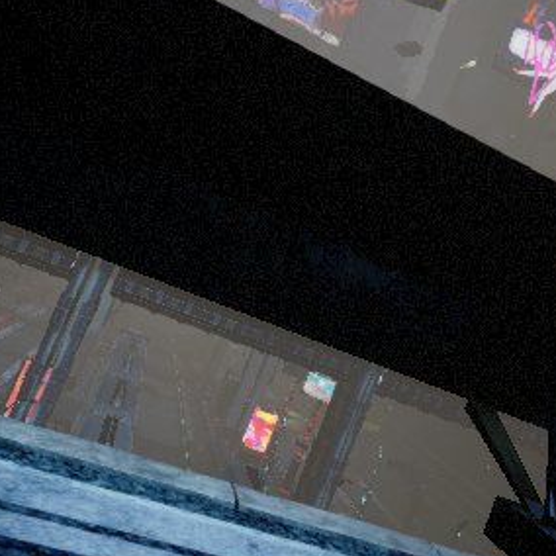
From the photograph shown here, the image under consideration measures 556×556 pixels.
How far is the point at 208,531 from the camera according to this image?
9.22 feet

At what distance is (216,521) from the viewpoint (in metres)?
3.03

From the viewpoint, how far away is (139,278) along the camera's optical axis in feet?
93.6

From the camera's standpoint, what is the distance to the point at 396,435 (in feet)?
176

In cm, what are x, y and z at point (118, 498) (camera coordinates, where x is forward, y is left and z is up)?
(290, 67, -96)

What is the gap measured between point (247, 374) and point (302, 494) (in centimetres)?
2200

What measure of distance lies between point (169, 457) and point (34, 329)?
28217 millimetres

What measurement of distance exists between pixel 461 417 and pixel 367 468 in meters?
27.1

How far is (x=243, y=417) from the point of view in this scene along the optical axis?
53.4 m

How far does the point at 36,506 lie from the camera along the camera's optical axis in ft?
8.23

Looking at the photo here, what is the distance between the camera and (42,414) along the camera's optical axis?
2826 cm

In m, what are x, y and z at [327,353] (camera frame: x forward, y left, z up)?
(30.72, -2.64, -3.66)

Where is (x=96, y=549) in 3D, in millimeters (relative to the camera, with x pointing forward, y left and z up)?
(2342, 611, -948)

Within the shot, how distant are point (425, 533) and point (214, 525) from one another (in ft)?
151

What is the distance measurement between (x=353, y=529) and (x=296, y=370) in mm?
41156

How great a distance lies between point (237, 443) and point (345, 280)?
166ft

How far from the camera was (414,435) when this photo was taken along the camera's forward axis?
51.1 m

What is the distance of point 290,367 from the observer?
44.5m
